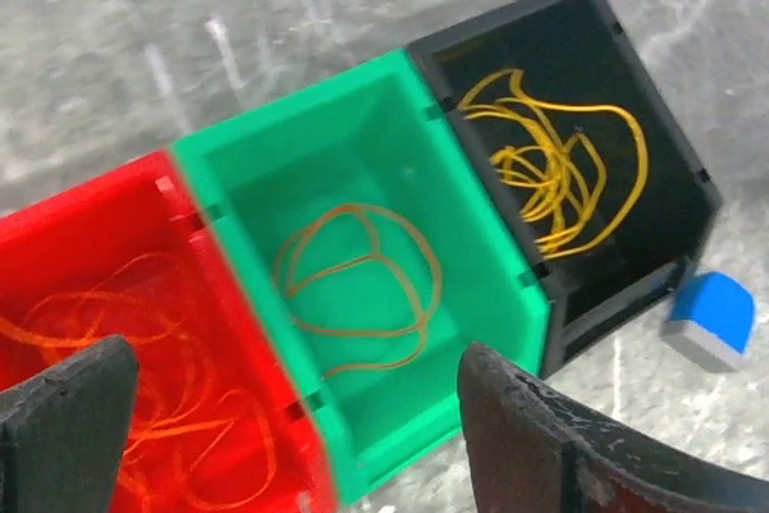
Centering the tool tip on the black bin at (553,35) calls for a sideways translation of 13 centimeters right.
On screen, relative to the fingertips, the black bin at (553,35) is higher.
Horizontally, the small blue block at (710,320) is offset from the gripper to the right.
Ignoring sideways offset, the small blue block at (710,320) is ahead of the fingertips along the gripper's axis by 14 centimeters.
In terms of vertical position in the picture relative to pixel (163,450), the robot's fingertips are further up.
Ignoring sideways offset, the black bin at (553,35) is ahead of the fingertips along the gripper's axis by 25 centimeters.
